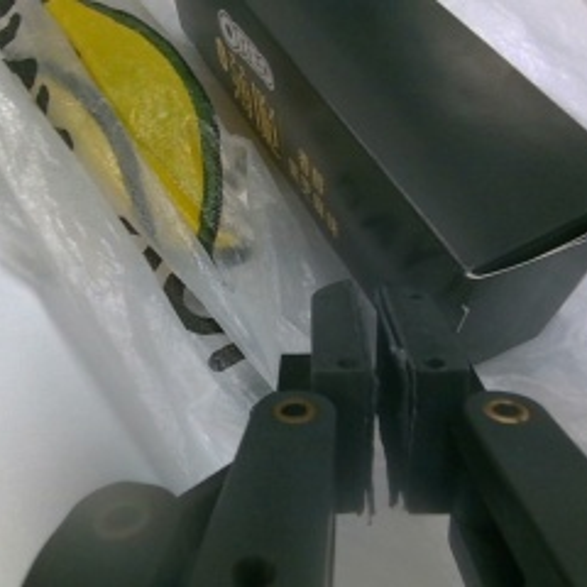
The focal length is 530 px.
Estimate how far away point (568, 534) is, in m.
0.051
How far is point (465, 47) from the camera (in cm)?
13.4
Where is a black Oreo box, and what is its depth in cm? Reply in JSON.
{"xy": [470, 196], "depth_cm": 12.0}
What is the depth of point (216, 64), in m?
0.202
